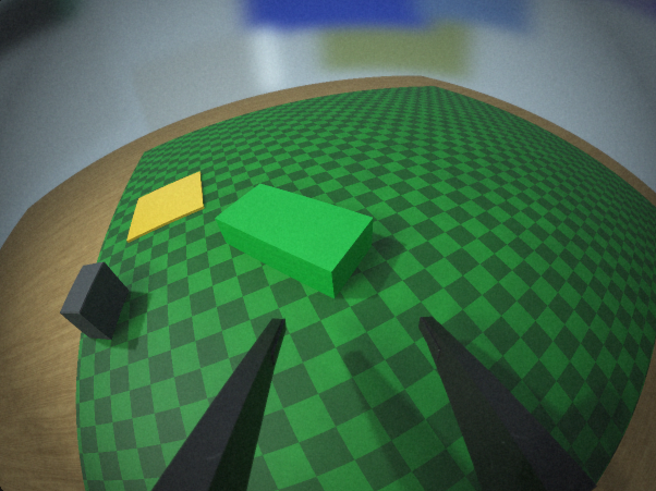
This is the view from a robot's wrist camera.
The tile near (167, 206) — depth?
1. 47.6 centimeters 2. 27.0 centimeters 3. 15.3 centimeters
2

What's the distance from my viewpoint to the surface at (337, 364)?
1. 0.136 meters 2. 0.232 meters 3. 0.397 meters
1

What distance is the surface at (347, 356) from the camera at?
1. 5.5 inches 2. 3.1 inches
1

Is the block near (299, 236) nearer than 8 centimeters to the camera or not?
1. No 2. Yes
1

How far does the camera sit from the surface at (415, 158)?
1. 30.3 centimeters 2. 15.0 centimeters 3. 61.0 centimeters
1

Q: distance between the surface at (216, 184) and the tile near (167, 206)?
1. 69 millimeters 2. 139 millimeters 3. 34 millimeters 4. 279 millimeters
1

